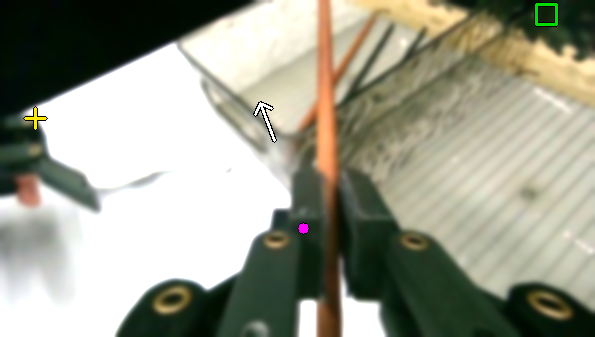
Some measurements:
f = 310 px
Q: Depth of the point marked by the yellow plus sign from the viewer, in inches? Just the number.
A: 7.5
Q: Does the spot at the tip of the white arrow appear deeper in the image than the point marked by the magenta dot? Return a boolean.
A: true
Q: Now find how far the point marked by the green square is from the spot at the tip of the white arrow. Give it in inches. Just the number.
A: 9.7
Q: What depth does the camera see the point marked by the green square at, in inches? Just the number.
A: 9.2
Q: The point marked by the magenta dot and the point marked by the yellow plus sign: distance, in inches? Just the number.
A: 8.3
